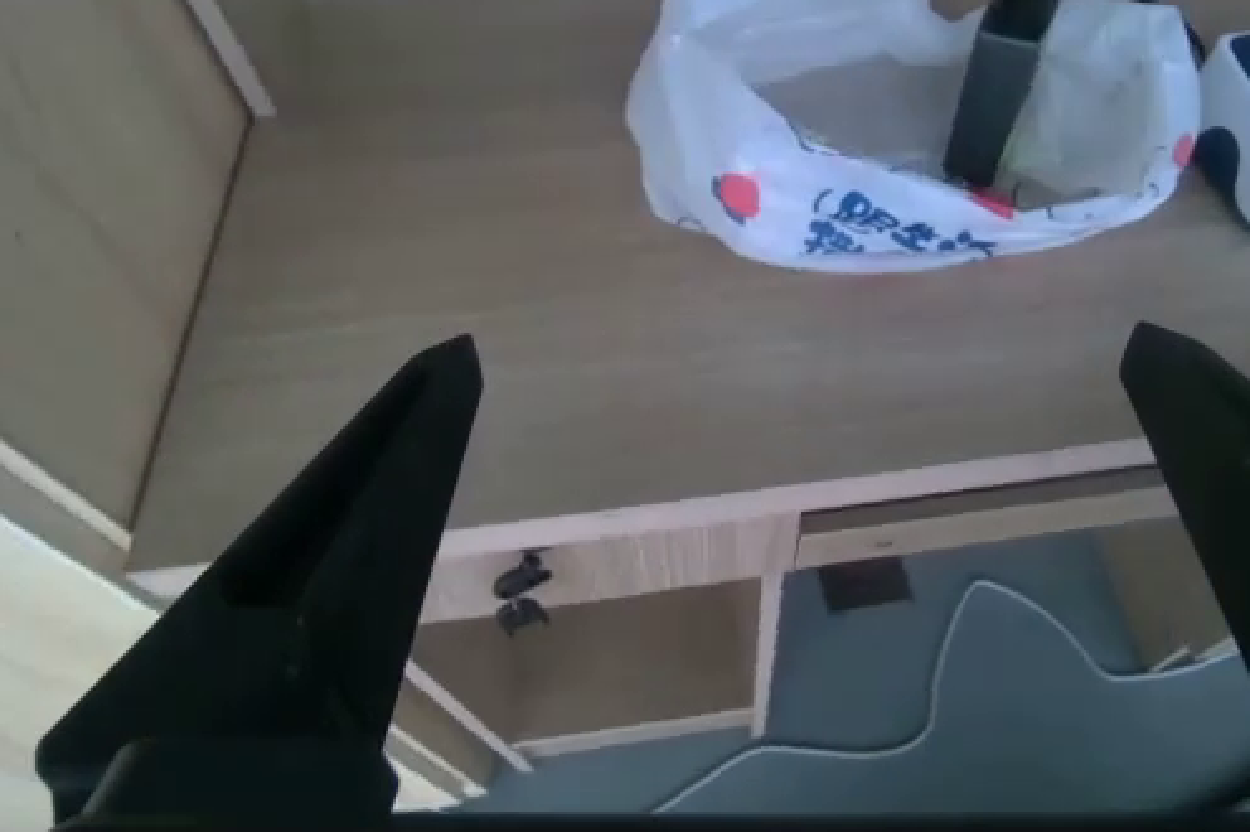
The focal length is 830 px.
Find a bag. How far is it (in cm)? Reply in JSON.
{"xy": [797, 84], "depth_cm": 53.2}
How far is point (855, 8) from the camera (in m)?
0.510
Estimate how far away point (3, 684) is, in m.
0.453
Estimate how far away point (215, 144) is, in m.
0.496
